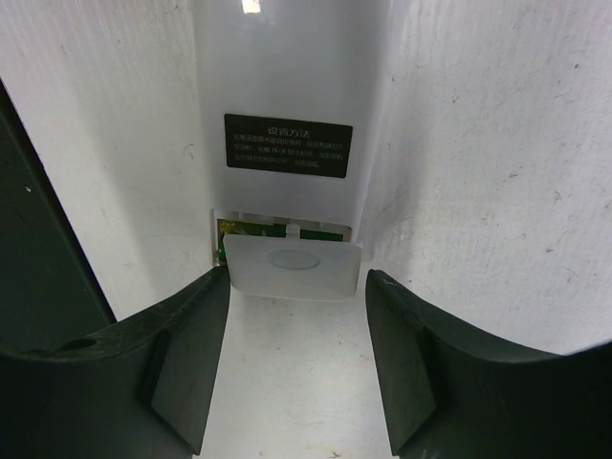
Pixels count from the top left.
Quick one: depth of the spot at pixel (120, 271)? 6.6 inches
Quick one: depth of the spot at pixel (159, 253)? 6.3 inches
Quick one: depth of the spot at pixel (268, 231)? 5.2 inches
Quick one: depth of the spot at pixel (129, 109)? 5.0 inches
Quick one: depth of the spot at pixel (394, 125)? 4.9 inches
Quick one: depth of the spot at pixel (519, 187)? 5.3 inches
